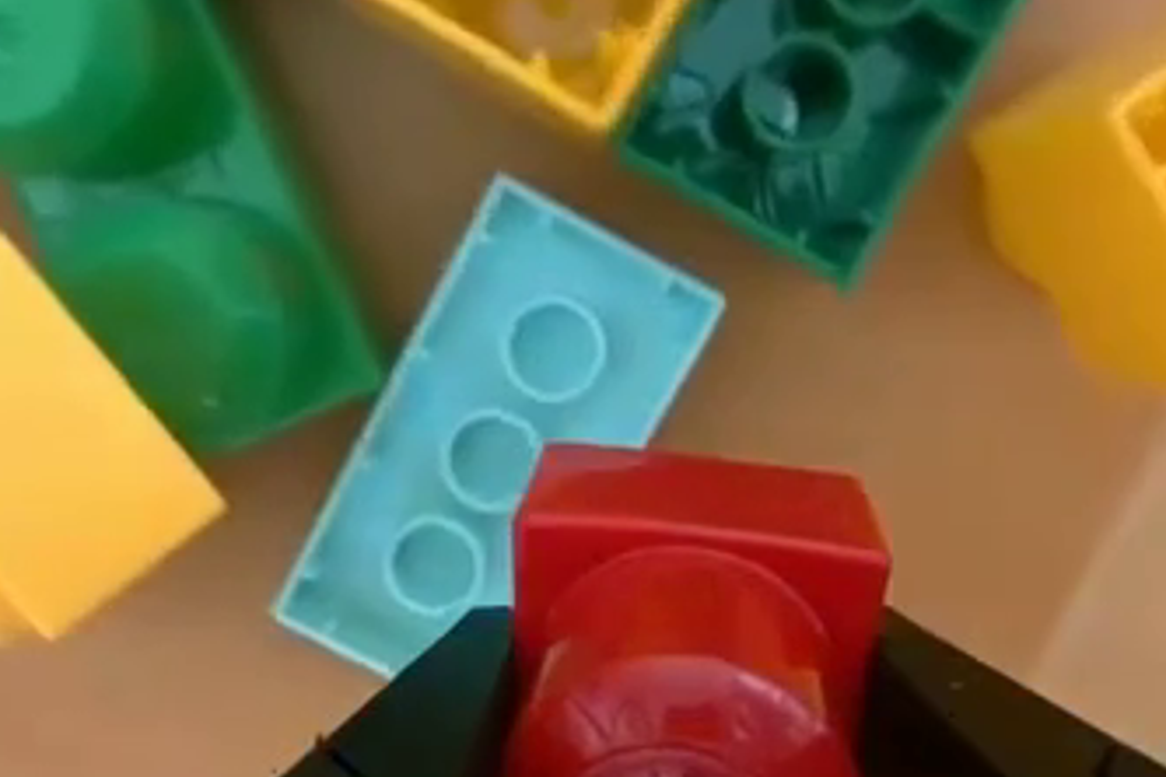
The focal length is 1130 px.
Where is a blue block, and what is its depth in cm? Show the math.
Pixel: (561, 334)
Edge pixels: (379, 671), (613, 236)
Size in pixels = sqrt((613 - 379)^2 + (671 - 236)^2) = 494 px
Actual size: about 6.2 cm
Distance = focal length * actual size / size in pixels = 1130 * 6.2 / 494 = 14.2 cm
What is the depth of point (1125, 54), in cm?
11.3
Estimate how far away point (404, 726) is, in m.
0.077
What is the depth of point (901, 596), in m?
0.160
